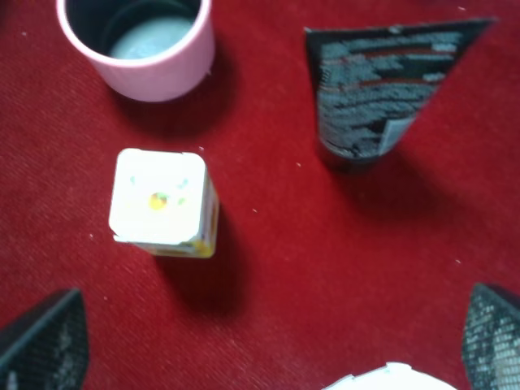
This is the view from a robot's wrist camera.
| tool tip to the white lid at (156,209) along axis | 11.0 cm |
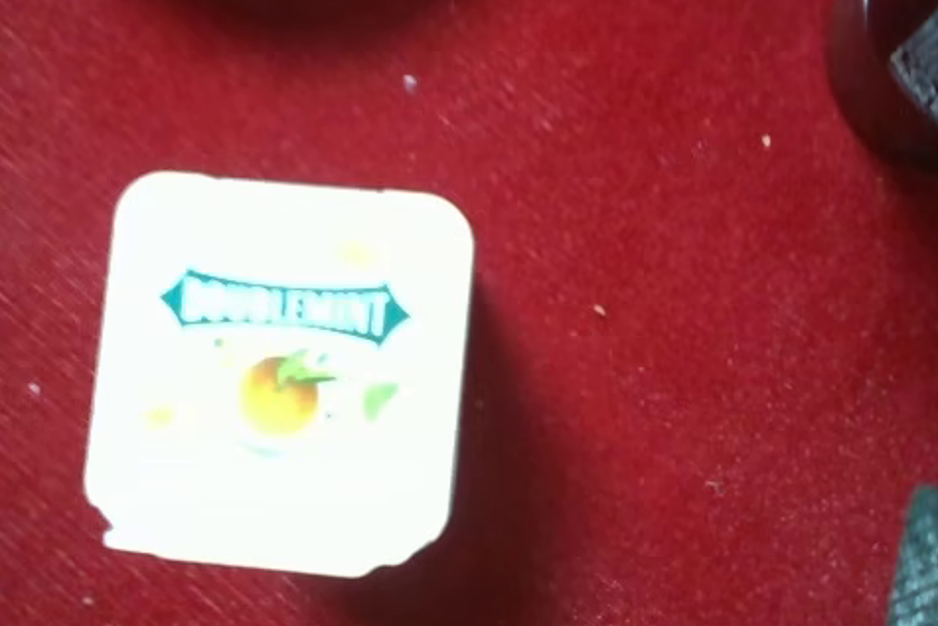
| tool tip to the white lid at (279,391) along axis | 1.9 cm |
